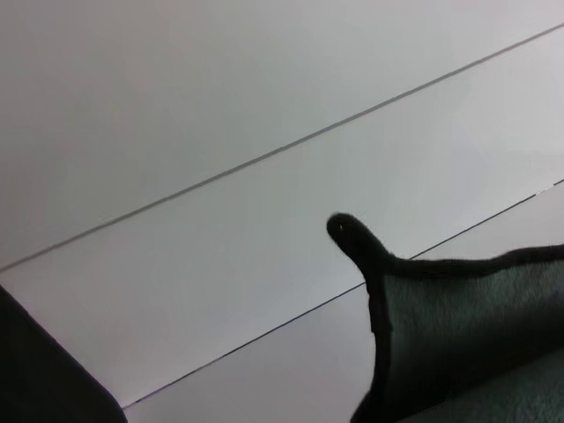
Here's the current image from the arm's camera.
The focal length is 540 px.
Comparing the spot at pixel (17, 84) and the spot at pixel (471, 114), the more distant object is the spot at pixel (471, 114).
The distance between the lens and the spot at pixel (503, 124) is 71.6 centimeters.
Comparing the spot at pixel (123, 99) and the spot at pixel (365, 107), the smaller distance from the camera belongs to the spot at pixel (123, 99).
